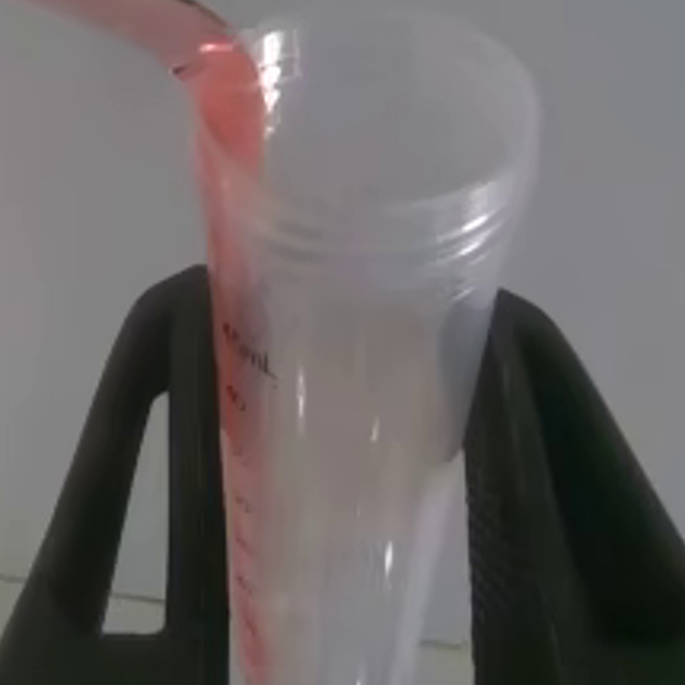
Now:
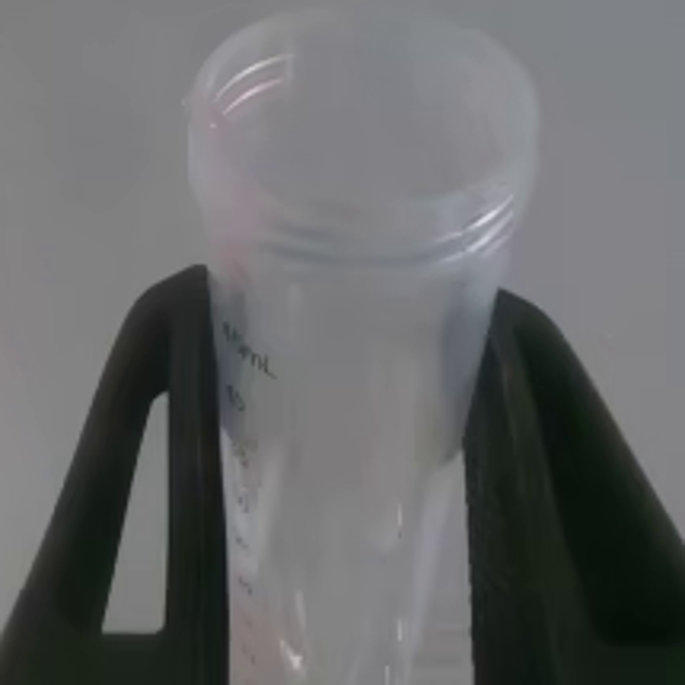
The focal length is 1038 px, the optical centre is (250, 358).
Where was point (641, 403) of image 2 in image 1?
hidden
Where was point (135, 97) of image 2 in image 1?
[254, 17]
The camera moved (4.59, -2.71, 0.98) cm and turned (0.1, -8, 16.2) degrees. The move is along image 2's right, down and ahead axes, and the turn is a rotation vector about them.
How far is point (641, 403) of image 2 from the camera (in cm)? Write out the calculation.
Same point in image 1: hidden, so can't triangulate
Depth ≈ 32.4 cm
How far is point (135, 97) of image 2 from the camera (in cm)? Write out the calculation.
Same point in image 1: (254, 17)
Lens distortion: small
Corrected for the turn = (254, 17) rotated by (-0.1, 8, -16.2) degrees = (302, 10)
Disparity in x = 302 - 135 = 167 px
Pixels from centre = 302 - 250 = 52 px
Depth = (focal length × move right - pixels from centre × move ahead) / disparity = (1038 × 4.59 - 52 × 0.98) / 167 = (4764.42 - 50.96) / 167 = 4713.46 / 167 = 28.2 cm
